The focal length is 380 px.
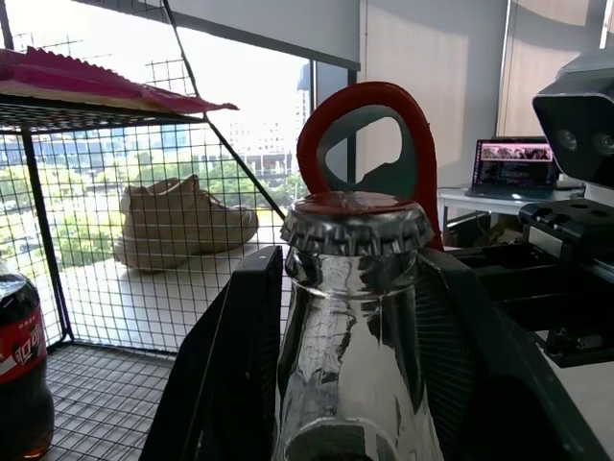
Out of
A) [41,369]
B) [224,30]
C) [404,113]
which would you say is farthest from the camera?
[224,30]

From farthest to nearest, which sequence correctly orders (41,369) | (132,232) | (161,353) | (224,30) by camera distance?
(224,30), (132,232), (161,353), (41,369)

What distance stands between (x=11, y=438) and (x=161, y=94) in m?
0.203

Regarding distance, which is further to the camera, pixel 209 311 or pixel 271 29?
pixel 271 29

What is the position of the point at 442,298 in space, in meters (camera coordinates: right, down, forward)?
(0.027, 0.013, 0.074)

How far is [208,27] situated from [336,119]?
76.1 centimetres

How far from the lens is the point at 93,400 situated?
0.274 meters

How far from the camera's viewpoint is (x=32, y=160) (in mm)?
333

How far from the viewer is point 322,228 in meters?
0.074

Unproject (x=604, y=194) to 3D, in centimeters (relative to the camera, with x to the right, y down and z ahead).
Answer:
(11.1, -1.3, 13.8)

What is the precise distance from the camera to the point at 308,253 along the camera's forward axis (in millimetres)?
77

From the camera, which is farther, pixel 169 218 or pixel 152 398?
pixel 169 218

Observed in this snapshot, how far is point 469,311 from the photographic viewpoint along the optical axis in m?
0.067

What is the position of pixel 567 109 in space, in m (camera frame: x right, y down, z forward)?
(0.084, -0.039, 0.120)

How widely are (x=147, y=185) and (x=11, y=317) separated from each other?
37.9 cm

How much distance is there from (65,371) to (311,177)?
318mm

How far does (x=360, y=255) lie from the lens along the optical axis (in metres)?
0.073

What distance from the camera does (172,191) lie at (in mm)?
528

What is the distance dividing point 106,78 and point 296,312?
0.467 ft

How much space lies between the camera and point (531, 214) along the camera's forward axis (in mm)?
145

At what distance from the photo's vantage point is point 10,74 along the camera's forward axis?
0.126 meters

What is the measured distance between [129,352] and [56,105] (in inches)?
9.64

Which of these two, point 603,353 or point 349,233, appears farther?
point 603,353
